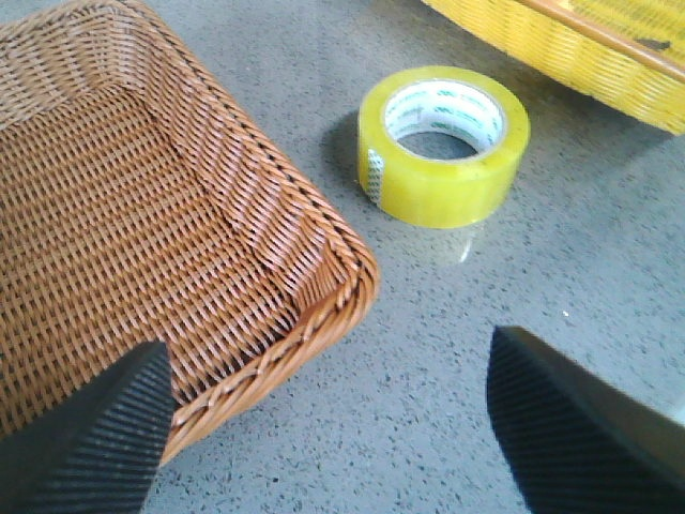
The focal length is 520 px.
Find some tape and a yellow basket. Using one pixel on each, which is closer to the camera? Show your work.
Tape: at (434, 193), depth ≈ 33.1 cm
Yellow basket: at (617, 50), depth ≈ 37.1 cm
Depths: 33.1 < 37.1
Answer: tape
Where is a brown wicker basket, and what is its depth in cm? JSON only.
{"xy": [157, 220], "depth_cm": 34.5}
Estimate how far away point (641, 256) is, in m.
0.333
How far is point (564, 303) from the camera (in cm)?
31.8
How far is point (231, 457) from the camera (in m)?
0.270
